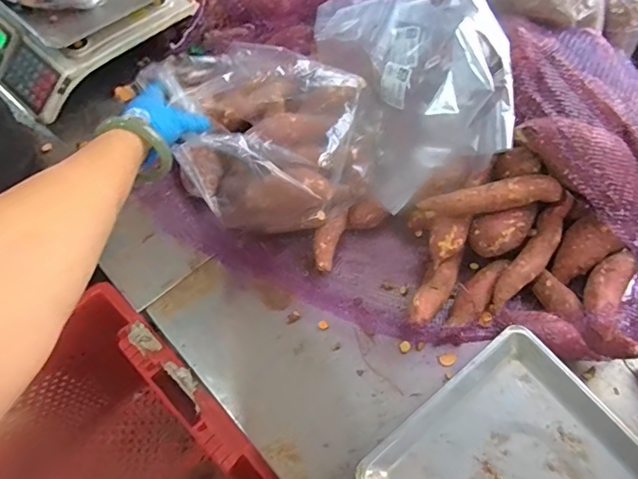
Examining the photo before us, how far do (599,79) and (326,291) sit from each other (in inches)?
17.78

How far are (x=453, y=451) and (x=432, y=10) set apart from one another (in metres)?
0.560

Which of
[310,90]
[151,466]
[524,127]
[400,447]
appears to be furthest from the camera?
[151,466]

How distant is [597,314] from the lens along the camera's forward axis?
0.523m

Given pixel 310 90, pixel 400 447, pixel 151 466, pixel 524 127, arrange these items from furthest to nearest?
1. pixel 151 466
2. pixel 310 90
3. pixel 524 127
4. pixel 400 447

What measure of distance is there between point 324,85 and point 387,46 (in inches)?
4.59

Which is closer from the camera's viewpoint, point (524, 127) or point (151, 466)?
point (524, 127)

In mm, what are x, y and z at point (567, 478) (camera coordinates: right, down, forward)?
(245, 235, 445)

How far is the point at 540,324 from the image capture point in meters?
0.527

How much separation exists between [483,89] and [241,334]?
0.434m

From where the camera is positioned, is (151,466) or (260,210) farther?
(151,466)

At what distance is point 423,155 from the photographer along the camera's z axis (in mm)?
628

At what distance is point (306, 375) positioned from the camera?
59.5 cm

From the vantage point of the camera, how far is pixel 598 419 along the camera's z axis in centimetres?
46.3

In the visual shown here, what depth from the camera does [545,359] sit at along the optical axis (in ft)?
1.608

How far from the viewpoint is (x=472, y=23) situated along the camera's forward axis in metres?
0.588

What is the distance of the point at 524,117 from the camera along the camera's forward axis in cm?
56.4

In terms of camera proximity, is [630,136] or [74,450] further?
[74,450]

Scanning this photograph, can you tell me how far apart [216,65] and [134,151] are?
237 mm

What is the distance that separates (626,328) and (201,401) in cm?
53.4

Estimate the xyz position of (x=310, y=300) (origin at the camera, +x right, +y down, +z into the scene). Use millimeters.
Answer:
(-10, 82, 632)

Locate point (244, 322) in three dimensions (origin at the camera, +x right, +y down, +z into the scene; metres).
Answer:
(-0.097, 0.110, 0.635)

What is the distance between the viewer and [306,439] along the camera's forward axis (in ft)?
1.829
